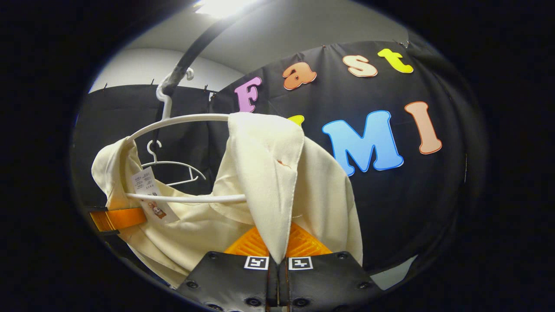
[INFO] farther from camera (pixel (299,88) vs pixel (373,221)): pixel (299,88)
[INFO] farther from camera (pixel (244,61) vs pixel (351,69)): pixel (244,61)
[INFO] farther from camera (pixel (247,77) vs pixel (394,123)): pixel (247,77)
